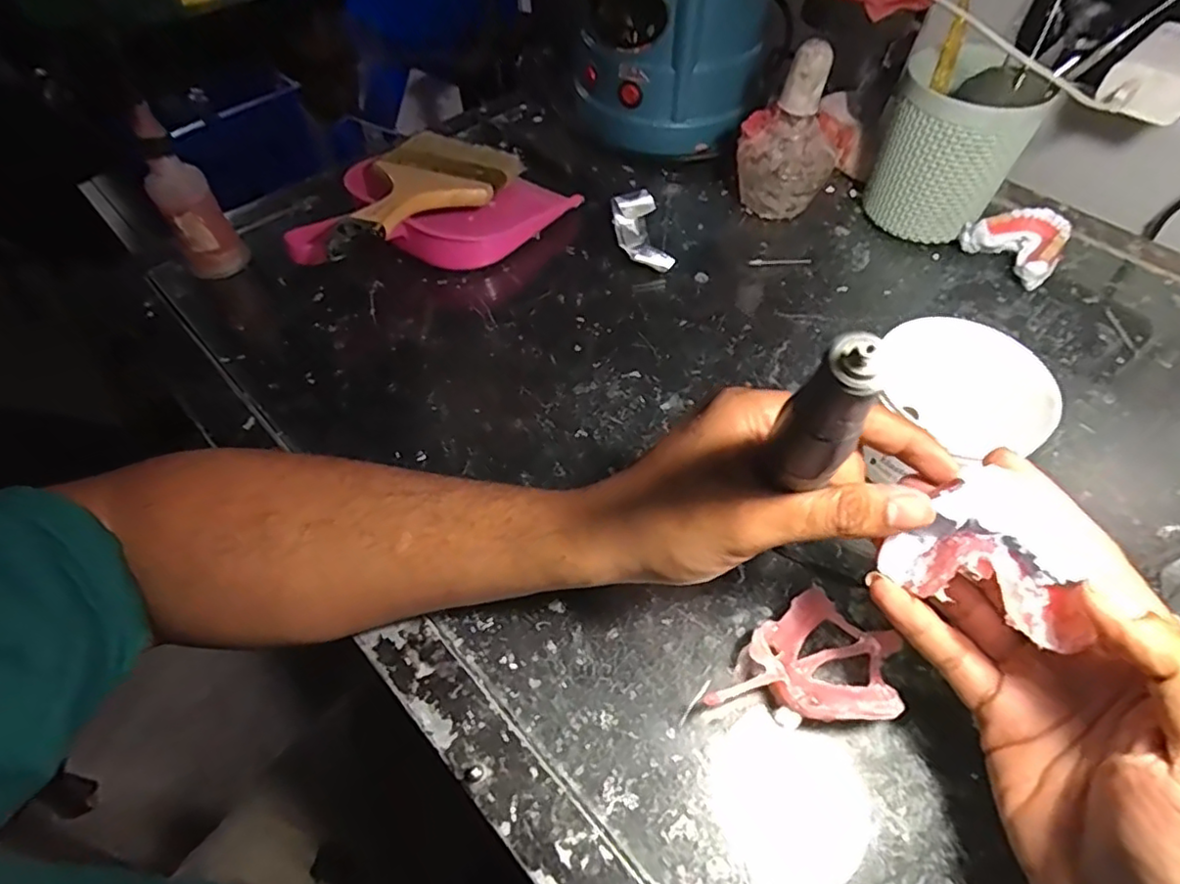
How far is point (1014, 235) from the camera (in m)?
0.445
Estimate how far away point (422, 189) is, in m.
0.445
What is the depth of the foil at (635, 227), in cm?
46.9
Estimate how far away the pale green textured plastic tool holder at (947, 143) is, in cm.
46.2
